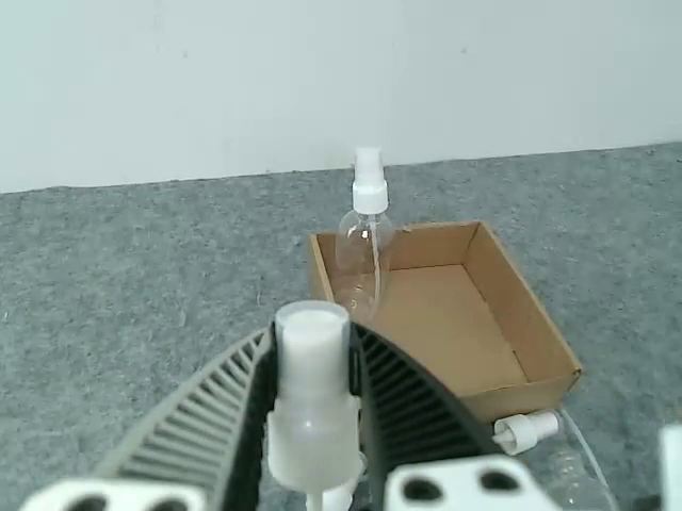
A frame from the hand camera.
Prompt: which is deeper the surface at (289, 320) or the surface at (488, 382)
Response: The surface at (488, 382)

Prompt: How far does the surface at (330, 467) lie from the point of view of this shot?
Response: 133 millimeters

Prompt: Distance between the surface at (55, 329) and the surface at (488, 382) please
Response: 370 millimeters

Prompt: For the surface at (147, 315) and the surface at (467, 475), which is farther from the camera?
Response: The surface at (147, 315)

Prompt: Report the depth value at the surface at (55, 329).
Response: 415 millimeters

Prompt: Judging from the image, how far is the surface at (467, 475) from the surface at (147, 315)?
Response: 410 millimeters

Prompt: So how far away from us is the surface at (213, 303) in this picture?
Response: 449 millimeters

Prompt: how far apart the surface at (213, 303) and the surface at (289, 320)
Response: 340 millimeters

